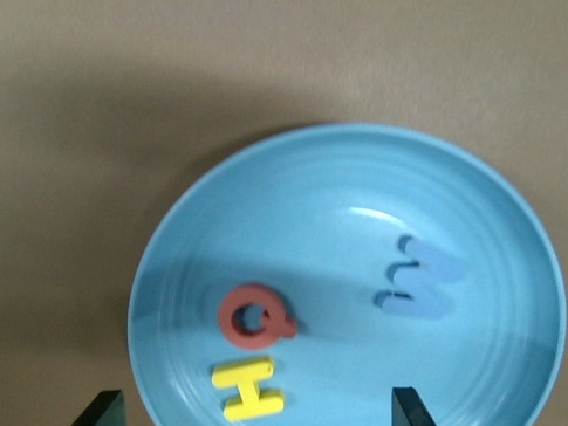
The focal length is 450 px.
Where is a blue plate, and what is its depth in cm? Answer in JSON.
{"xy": [486, 347], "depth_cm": 22.4}
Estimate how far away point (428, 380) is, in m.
0.231
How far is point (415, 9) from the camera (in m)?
0.193
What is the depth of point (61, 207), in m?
0.214
